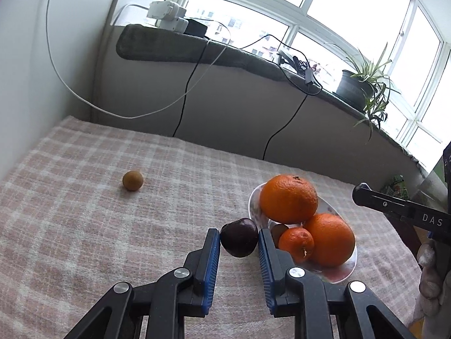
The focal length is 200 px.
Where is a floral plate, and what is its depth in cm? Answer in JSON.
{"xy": [254, 198], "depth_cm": 26.1}
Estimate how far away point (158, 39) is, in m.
0.34
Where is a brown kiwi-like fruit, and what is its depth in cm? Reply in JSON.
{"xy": [133, 180], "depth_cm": 22.3}
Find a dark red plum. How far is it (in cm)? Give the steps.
Position in the image: (239, 237)
Endpoints: (233, 221), (246, 256)
Span in the image = sqrt((246 - 233)**2 + (256 - 221)**2) = 37 px
Real span ~ 2.2 cm
Depth = focal length * real span / span in the image = 200 * 2.2 / 37 = 11.9 cm
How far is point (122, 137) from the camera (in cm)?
30.1
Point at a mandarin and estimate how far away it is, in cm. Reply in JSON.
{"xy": [296, 244], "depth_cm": 19.7}
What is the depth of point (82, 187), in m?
0.20
